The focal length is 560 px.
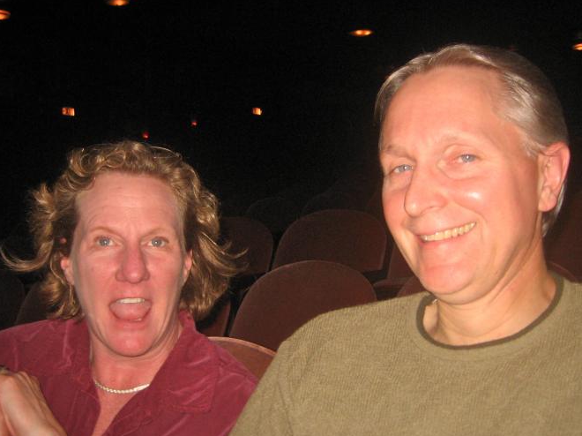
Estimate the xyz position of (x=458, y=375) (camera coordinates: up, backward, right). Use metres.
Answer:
(-0.31, -1.10, 0.34)

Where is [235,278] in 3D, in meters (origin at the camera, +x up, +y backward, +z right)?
(-0.36, -3.35, -0.34)

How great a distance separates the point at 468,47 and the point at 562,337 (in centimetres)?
63

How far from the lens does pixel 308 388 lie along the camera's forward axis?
1.24 metres

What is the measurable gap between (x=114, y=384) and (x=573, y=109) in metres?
15.3

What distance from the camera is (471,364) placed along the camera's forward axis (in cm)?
110

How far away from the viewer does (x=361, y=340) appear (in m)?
1.28

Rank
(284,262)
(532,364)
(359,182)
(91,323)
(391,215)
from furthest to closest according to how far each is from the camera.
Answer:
(359,182)
(284,262)
(91,323)
(391,215)
(532,364)

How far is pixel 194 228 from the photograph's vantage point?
1838mm

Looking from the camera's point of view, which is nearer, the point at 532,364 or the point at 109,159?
the point at 532,364

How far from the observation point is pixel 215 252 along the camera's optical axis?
1.90 metres

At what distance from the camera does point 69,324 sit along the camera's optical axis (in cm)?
185

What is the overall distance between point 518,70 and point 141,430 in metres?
1.28

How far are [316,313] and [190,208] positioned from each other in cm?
85

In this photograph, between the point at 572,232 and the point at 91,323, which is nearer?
the point at 91,323

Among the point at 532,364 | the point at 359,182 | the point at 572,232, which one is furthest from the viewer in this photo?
the point at 359,182

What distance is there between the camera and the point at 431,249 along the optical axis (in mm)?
1168

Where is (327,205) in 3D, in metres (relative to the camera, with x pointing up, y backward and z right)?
(0.16, -7.08, 0.47)

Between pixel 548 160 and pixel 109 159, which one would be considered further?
pixel 109 159

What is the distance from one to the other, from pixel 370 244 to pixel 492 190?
2783mm

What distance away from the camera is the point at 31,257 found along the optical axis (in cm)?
574

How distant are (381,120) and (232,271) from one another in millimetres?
834

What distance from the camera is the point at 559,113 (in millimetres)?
1199
